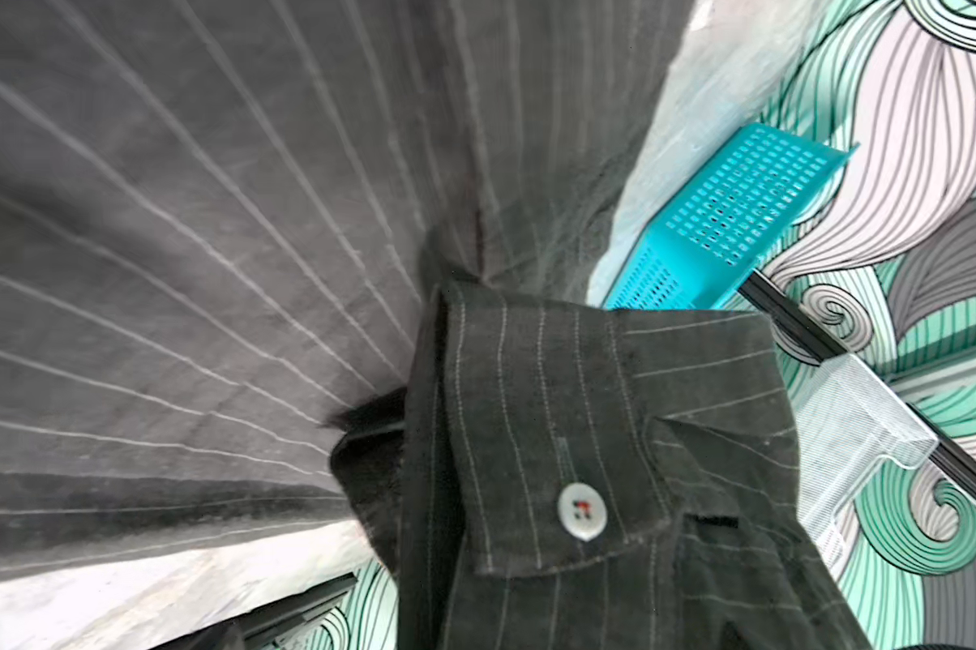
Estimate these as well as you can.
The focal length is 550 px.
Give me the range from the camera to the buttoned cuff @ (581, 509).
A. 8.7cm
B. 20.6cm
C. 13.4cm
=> C. 13.4cm
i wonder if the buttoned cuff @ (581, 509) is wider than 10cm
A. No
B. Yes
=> A. No
